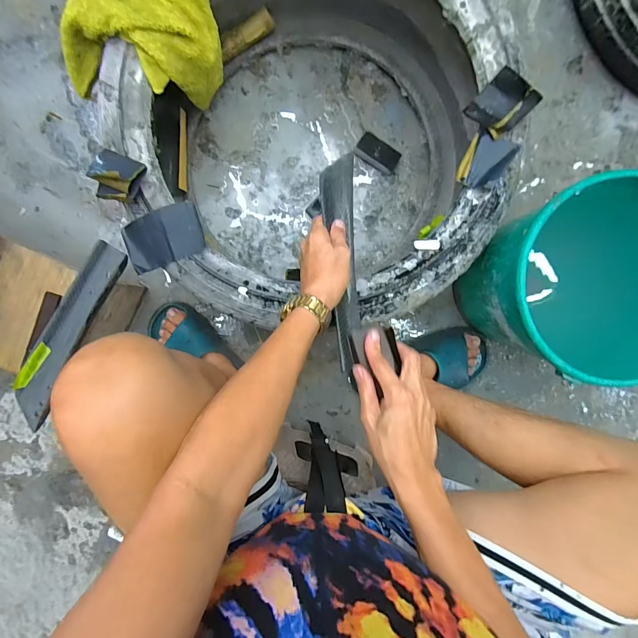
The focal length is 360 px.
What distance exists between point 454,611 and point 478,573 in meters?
0.097

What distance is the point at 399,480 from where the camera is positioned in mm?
373

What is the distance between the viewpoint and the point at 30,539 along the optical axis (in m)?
0.713

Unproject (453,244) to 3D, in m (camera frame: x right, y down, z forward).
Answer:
(0.181, -0.101, 0.497)

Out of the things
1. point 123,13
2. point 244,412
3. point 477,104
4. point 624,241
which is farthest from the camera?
point 624,241

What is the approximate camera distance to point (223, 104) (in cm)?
67.9

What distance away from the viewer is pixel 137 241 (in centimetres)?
47.7

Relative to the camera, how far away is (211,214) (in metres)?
0.693

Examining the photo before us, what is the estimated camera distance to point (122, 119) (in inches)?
17.96

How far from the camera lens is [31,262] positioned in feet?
1.643

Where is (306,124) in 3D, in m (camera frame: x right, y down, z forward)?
(-0.027, -0.377, 0.694)

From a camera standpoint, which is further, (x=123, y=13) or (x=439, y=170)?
(x=439, y=170)

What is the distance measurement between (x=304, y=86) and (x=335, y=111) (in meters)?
0.076

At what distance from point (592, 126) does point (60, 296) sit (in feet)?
3.274

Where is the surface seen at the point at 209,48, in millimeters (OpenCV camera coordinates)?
(-156, -382, 495)

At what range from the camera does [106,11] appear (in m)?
0.417

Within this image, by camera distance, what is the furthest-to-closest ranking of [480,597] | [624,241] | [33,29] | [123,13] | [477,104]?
[33,29]
[624,241]
[477,104]
[123,13]
[480,597]

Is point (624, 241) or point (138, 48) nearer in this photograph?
point (138, 48)

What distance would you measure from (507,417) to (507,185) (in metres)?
0.310

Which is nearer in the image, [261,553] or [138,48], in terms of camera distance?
[261,553]

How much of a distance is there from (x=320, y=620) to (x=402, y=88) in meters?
0.787

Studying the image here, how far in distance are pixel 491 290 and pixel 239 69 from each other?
1.976ft

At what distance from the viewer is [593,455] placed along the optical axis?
1.348 ft
